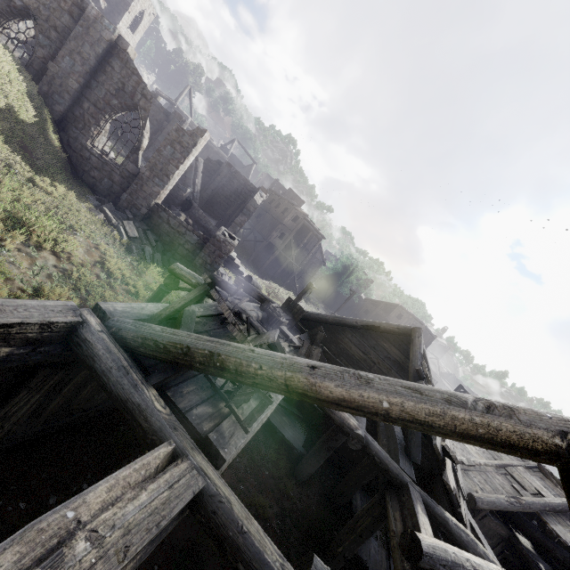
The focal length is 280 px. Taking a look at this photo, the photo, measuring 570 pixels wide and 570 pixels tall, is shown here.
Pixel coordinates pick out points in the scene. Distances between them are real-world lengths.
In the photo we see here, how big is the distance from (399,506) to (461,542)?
1.72 m

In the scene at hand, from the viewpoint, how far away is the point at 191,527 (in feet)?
20.5

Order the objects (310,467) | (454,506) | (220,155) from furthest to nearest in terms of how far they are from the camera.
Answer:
1. (220,155)
2. (310,467)
3. (454,506)

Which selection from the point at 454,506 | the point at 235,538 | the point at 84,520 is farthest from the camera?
the point at 454,506

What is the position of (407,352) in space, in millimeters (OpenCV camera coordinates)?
(4891, 2686, 11383)

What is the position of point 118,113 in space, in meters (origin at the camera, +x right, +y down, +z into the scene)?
(-8.25, -8.52, 14.16)

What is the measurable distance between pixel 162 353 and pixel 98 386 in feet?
10.6

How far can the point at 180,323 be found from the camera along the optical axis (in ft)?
15.9

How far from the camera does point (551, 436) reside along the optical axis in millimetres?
2344

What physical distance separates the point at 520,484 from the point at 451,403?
17.0 metres

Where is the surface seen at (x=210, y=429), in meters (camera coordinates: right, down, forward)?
(-1.01, 1.97, 3.87)

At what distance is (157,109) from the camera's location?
26.2 meters

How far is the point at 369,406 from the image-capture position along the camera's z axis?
108 inches

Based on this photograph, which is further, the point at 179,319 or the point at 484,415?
the point at 179,319

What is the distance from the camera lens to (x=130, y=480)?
256 cm

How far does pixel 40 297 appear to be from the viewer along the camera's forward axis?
25.3ft

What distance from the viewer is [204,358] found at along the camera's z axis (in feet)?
10.9

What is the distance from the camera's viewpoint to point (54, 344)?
11.7ft

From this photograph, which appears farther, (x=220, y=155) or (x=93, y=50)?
(x=220, y=155)

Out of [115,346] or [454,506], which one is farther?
[454,506]

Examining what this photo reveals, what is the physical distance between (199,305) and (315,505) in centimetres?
793

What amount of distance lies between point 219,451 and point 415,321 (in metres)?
44.7

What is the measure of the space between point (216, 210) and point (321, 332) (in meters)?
26.7
